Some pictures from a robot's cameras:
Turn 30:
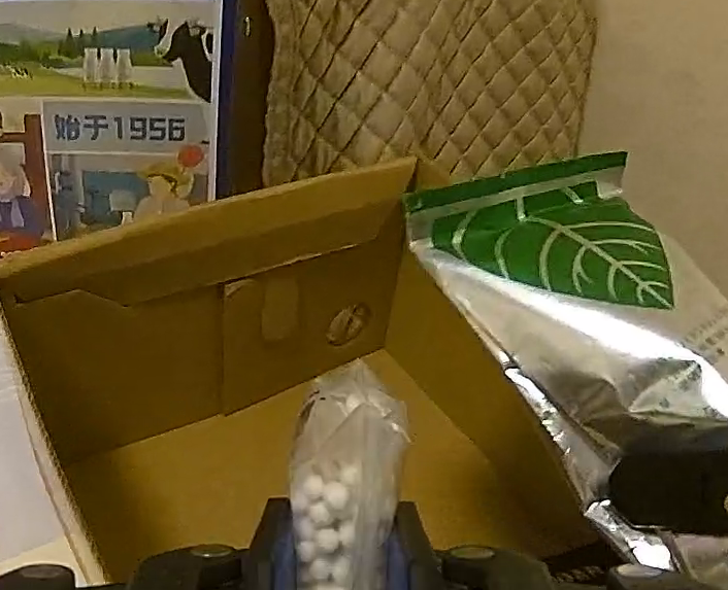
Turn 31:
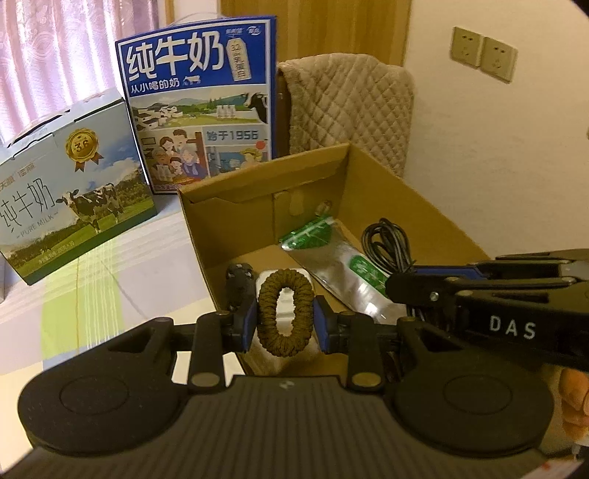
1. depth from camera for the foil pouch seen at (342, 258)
Maybe 30 centimeters.
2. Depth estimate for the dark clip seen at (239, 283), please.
30 centimeters.
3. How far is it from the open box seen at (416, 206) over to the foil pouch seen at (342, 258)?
About 10 centimeters apart.
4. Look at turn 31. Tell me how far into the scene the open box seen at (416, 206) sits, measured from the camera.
Its depth is about 26 centimeters.
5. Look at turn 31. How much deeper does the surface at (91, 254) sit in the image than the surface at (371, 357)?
Close to 28 centimeters.
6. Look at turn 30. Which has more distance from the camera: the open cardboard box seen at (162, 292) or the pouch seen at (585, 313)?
It's the open cardboard box.
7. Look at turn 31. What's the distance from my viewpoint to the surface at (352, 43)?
Looks like 49 centimeters.
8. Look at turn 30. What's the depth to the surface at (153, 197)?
44 centimeters, roughly.
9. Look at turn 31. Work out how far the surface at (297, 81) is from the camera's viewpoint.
That's 43 centimeters.
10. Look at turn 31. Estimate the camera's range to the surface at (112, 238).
Maybe 37 centimeters.
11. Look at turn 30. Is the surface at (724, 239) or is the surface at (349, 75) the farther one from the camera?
The surface at (724, 239) is the farther one.
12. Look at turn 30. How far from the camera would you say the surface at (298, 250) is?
Roughly 35 centimeters.
